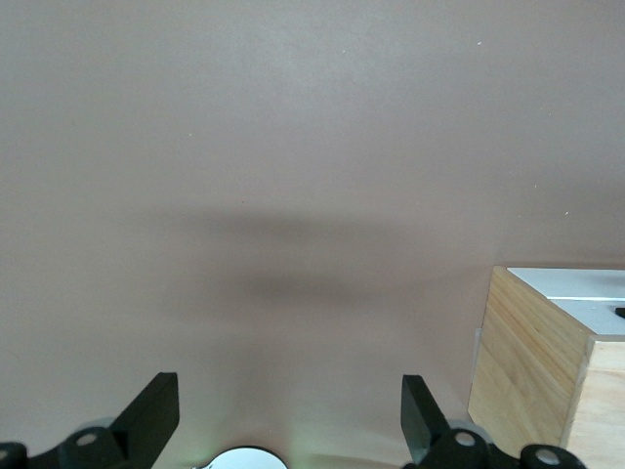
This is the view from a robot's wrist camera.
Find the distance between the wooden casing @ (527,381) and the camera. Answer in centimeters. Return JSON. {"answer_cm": 46.1}
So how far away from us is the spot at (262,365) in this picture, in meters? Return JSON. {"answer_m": 0.589}
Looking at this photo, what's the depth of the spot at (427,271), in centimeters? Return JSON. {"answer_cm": 54.9}
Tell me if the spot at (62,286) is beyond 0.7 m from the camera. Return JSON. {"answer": false}
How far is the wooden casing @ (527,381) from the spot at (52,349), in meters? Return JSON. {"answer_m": 0.674}
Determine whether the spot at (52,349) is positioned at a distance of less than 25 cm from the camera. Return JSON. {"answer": false}
